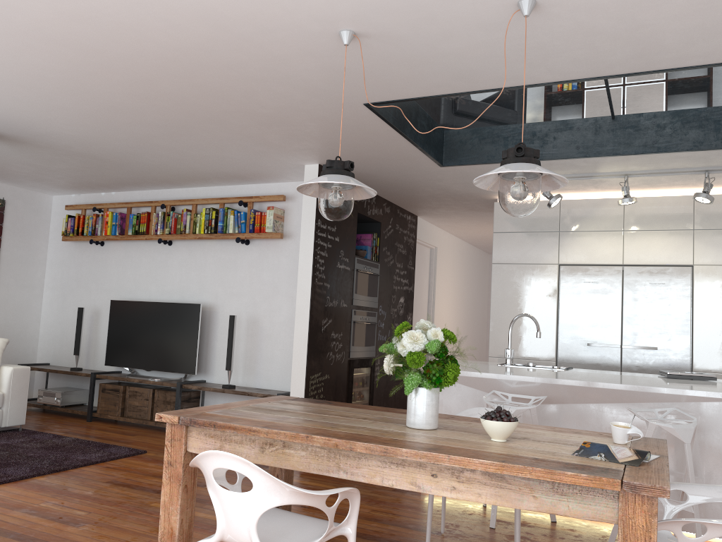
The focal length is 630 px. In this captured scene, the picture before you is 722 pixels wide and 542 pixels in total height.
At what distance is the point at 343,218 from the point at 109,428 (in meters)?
4.49

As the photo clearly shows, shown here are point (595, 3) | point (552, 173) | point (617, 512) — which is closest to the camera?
point (617, 512)

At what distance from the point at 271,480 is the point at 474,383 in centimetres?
251

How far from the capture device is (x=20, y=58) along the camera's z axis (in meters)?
3.46

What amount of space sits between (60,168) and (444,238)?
481cm

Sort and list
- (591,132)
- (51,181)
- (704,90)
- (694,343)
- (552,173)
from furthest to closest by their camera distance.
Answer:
(51,181), (694,343), (591,132), (704,90), (552,173)

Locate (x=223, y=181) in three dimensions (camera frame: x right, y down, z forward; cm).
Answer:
(-138, -90, 626)

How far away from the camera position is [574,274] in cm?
585

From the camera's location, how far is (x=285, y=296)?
6030 mm

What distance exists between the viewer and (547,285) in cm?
594

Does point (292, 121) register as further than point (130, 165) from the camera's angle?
No

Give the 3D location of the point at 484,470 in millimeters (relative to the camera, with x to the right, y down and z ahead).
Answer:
(391, 630, 1977)

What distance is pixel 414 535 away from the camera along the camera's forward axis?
347 centimetres

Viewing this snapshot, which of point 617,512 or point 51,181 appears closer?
point 617,512

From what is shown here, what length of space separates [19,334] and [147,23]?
5.49 metres

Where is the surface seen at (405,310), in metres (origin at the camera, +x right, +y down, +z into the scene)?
(0.51, 0.45, 7.25)

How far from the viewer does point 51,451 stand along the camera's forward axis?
4.94 m

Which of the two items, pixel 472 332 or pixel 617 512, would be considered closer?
pixel 617 512

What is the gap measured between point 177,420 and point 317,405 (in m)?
0.78

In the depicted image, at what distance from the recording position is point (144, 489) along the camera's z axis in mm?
4080

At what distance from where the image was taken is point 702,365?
210 inches

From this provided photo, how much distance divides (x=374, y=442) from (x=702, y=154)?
366 cm

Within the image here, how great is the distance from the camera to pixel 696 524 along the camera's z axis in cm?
323
